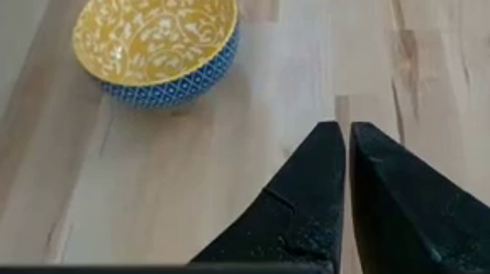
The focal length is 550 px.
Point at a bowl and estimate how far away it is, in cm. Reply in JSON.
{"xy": [156, 36], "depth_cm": 45.2}
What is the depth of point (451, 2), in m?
0.469
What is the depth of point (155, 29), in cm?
45.2
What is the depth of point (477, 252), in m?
0.060
